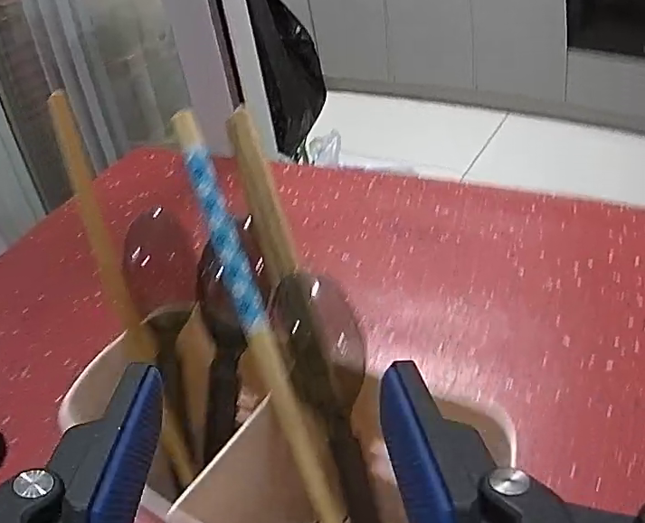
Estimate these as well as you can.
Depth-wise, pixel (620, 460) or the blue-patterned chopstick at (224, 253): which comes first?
The blue-patterned chopstick at (224, 253)
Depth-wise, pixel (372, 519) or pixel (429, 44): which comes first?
Pixel (372, 519)
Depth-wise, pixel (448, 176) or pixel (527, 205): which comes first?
Pixel (527, 205)
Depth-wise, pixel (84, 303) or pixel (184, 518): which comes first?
Pixel (184, 518)
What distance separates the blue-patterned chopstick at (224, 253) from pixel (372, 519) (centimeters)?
About 11.2 cm
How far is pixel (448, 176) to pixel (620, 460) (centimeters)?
About 142.3 cm
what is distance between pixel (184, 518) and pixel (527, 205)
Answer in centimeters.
About 42.5 cm
